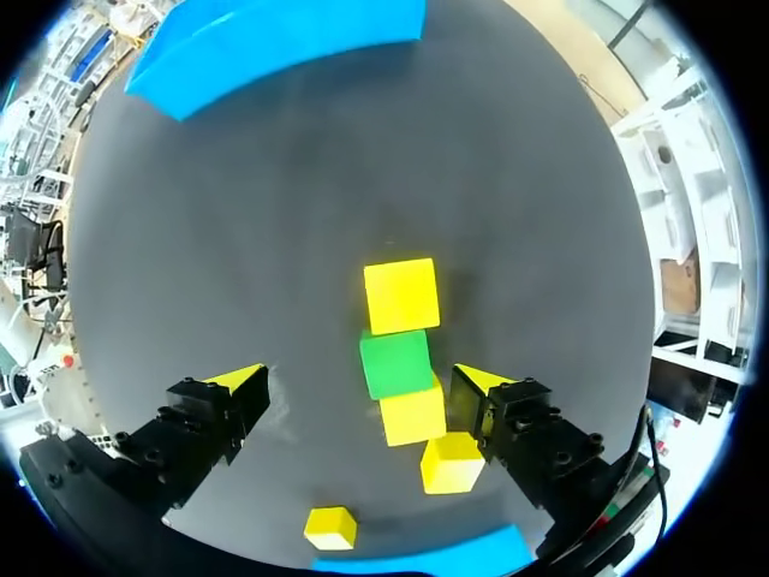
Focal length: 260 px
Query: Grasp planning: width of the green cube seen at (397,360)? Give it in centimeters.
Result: Around 3 centimeters
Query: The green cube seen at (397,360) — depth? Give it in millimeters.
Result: Around 103 millimeters
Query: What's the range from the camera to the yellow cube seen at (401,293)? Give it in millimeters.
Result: Around 102 millimeters
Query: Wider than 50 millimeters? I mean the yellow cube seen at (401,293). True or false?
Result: False
